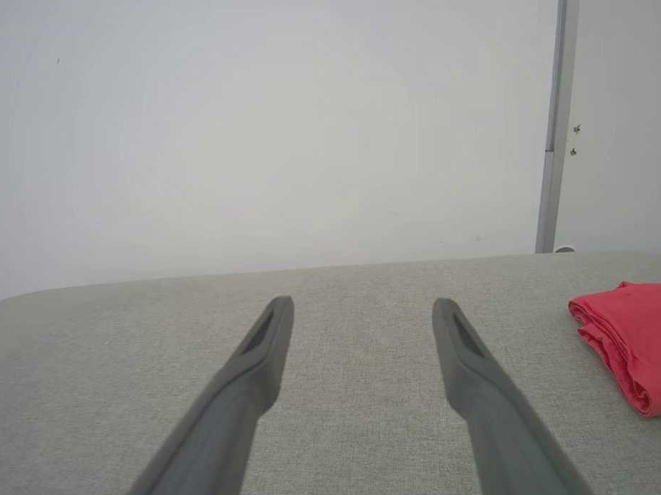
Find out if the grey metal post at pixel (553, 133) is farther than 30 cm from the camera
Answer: Yes
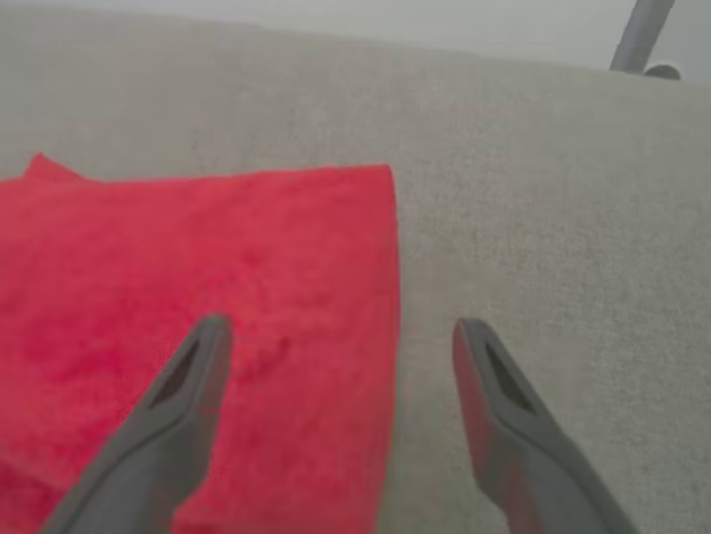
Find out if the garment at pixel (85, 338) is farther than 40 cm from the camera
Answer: No
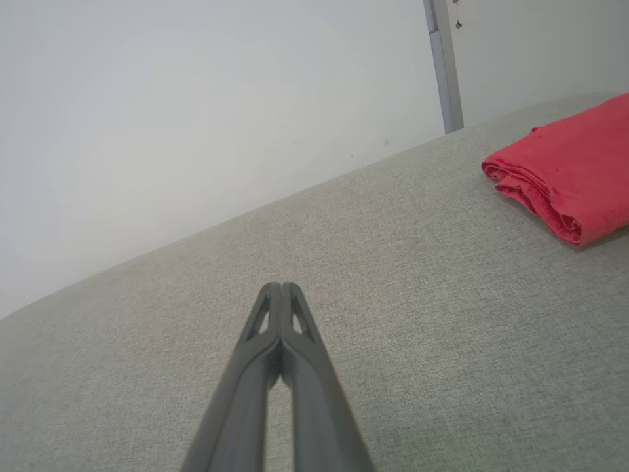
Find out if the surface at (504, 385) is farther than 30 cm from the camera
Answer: No
